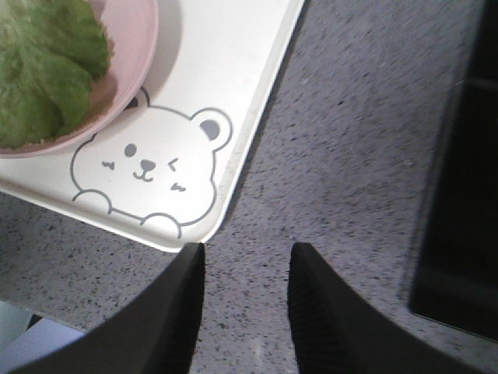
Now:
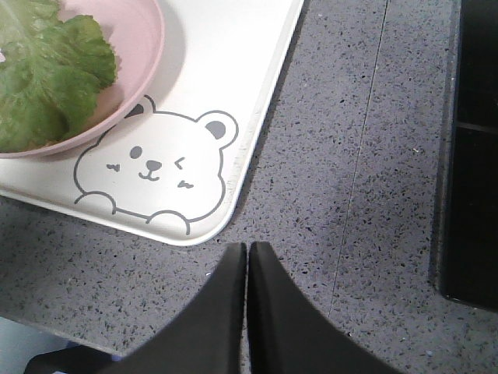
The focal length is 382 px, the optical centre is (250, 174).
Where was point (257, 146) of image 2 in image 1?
[251, 149]
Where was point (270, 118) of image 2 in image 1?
[265, 118]
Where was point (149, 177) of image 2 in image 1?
[143, 177]
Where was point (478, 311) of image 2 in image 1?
[438, 325]
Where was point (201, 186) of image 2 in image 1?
[193, 190]
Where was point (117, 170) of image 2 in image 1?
[112, 168]
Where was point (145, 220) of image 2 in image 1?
[139, 222]
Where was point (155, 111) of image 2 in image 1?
[149, 104]
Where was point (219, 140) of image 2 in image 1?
[213, 142]
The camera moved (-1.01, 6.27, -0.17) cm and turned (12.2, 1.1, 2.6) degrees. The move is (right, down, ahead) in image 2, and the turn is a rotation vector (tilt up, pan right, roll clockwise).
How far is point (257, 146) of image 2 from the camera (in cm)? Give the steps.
Same point in image 1: (251, 149)
Lens distortion: small
With the camera's turn undone = (251, 149) rotated by (-12.2, -1.1, -2.6) degrees = (244, 231)
Shift in y = 231 - 146 = 85 px
Pixels from centre = 231 - 174 = 57 px
Depth = (focal length * move down - pixels from centre * move ahead) / shift = (382 * 6.27 - 57 * (-0.17)) / 85 = (2395.14 - (-9.69)) / 85 = 2404.83 / 85 = 28.3 cm
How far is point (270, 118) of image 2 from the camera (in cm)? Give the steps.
Same point in image 1: (265, 118)
Lens distortion: small
With the camera's turn undone = (265, 118) rotated by (-12.2, -1.1, -2.6) degrees = (257, 199)
Shift in y = 199 - 118 = 81 px
Pixels from centre = 199 - 174 = 25 px
Depth = (focal length * move down - pixels from centre * move ahead) / shift = (382 * 6.27 - 25 * (-0.17)) / 81 = (2395.14 - (-4.25)) / 81 = 2399.39 / 81 = 29.6 cm
